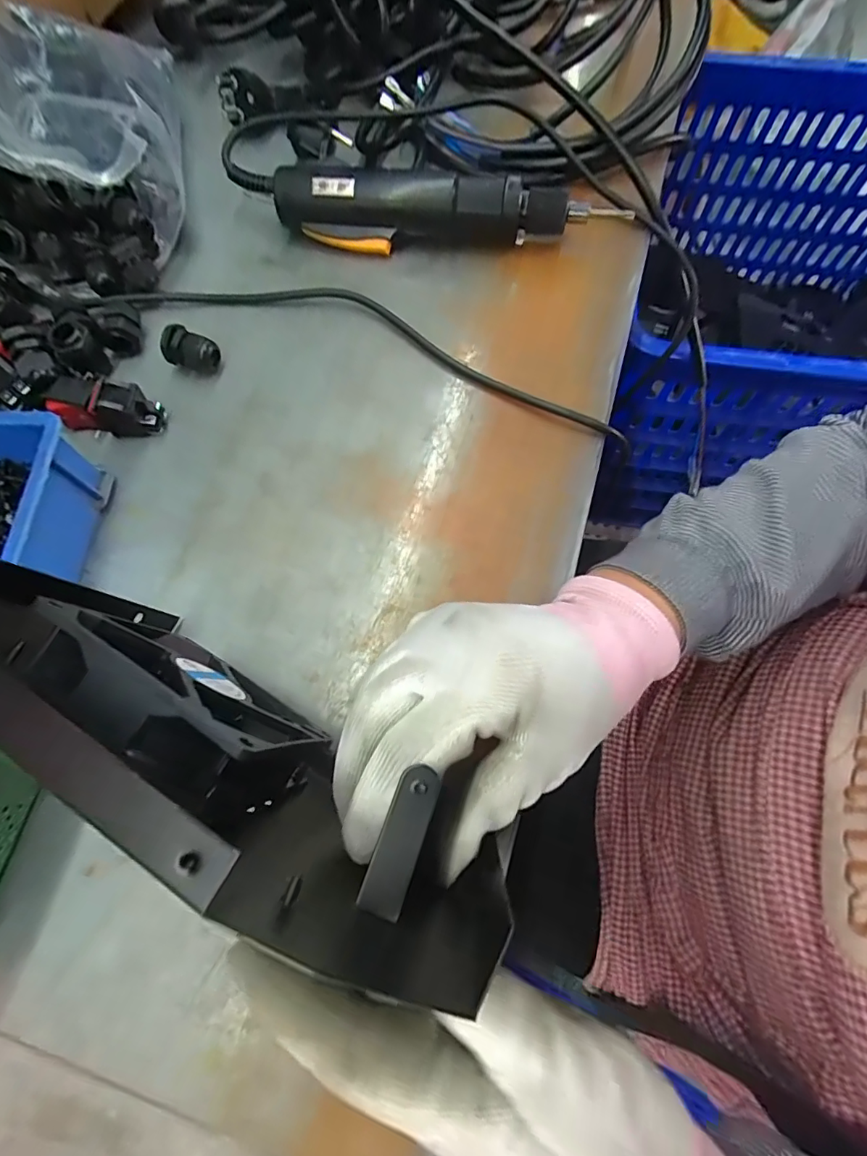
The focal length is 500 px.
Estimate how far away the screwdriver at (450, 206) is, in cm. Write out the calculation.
Opposite edges: (271, 196), (634, 219)
Physical size parallel to the image plane ≈ 25.9 cm
Size in the image = √((634 − 271)² + (219 − 196)²) = 364 px
Depth = focal length × physical size ÷ size in the image = 500 × 25.9 ÷ 364 = 35.6 cm
